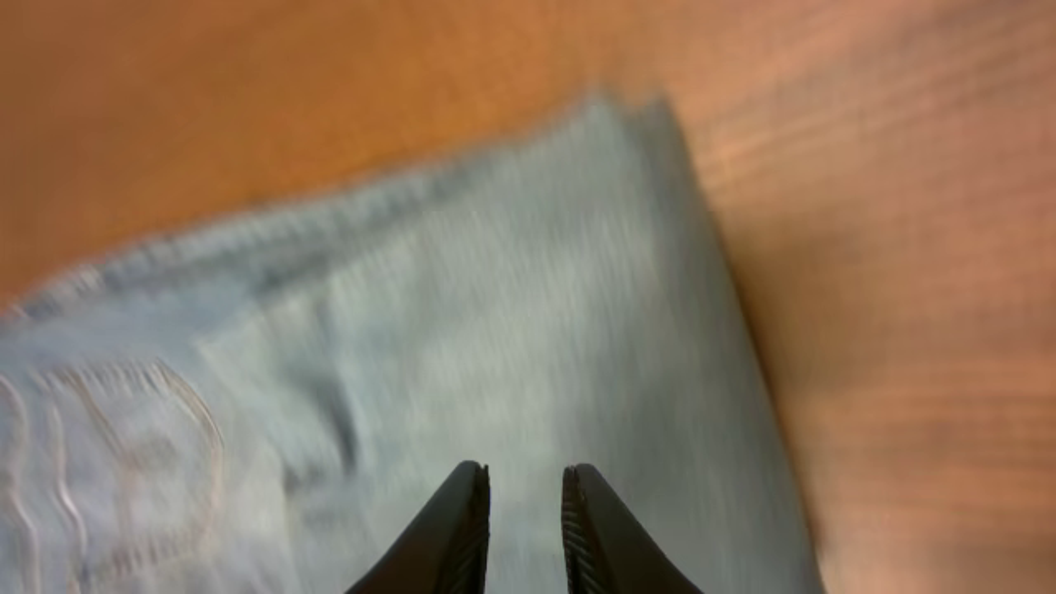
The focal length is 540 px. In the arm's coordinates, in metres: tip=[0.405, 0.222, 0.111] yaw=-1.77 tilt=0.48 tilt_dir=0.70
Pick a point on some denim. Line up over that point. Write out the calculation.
Denim: at (474, 311)
Spot straight below the gripper: (643, 347)
Error right in the image ≈ -0.073 m
Error up in the image ≈ 0.010 m
Image right, in the arm's axes = (cos(yaw), sin(yaw)) = (cos(-1.77), sin(-1.77)) = (-0.198, -0.980)
Image up, in the arm's axes = (-sin(yaw), cos(yaw)) = (0.980, -0.198)
Move = error right × image right + error up × image up = -0.073 × (-0.198, -0.980) + 0.010 × (0.980, -0.198) = (0.024, 0.070) m
Target = tip + move = (0.405, 0.222) + (0.024, 0.070) = (0.429, 0.292) m
Length of the move = √(0.024² + 0.070²) = 0.074 m
Lined up already (within 0.02 m)? 0.074 ≥ 0.02, so no
